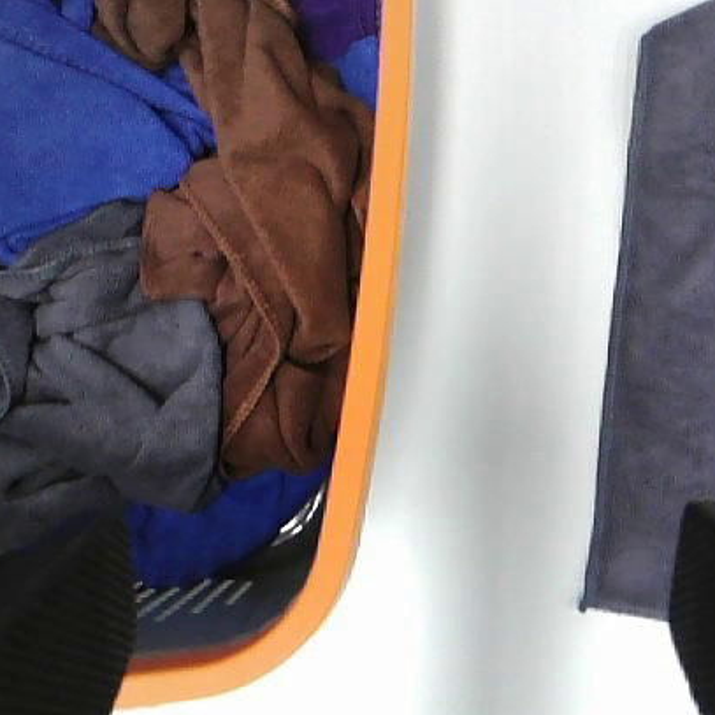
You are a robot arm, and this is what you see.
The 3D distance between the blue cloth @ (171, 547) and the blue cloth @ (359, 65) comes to 0.233 metres.
